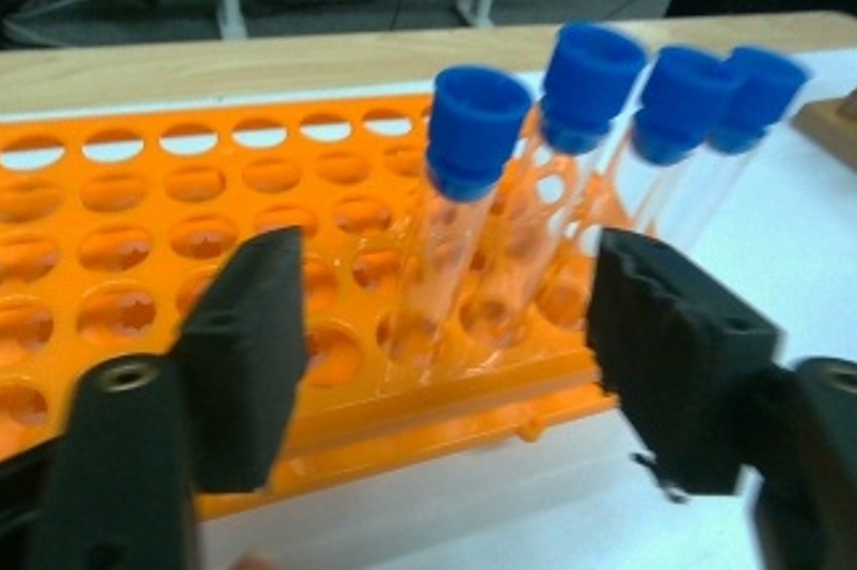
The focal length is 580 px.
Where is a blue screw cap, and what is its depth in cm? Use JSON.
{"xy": [693, 83], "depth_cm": 10.4}
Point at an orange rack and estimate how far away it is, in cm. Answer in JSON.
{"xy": [38, 237], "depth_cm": 15.1}
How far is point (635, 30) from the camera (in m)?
0.460
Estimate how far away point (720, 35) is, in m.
0.474
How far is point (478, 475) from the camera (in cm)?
17.1
